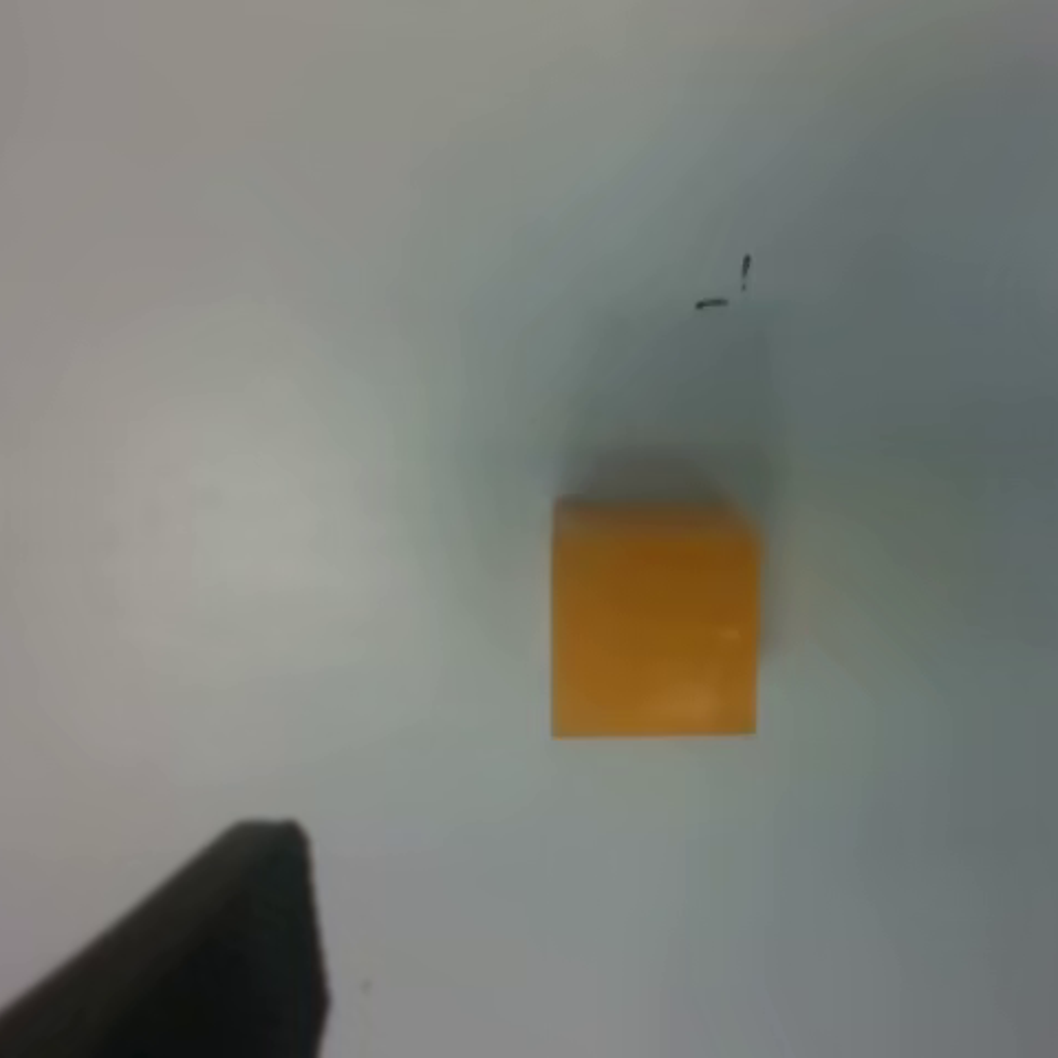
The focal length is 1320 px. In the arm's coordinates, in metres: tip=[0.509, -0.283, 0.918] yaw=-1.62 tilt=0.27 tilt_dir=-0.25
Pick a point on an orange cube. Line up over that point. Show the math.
Orange cube: pixel (651, 620)
Where the gripper would land: (648, 613)
Gap right in the image ≈ 0.000 m
Gap up in the image ≈ -0.001 m
Image right, in the arm's axes = (cos(yaw), sin(yaw)) = (cos(-1.62), sin(-1.62)) = (-0.049, -0.999)
Image up, in the arm's axes = (-sin(yaw), cos(yaw)) = (0.999, -0.049)
Move = gap right × image right + gap up × image up = 0.000 × (-0.049, -0.999) + (-0.001) × (0.999, -0.049) = (-0.001, 0.000) m
Goal = tip + move = (0.509, -0.283) + (-0.001, 0.000) = (0.508, -0.283) m
Distance to move = √((-0.001)² + 0.000²) = 0.001 m
Lined up before the move (within 0.02 m)? 0.001 < 0.02, so yes
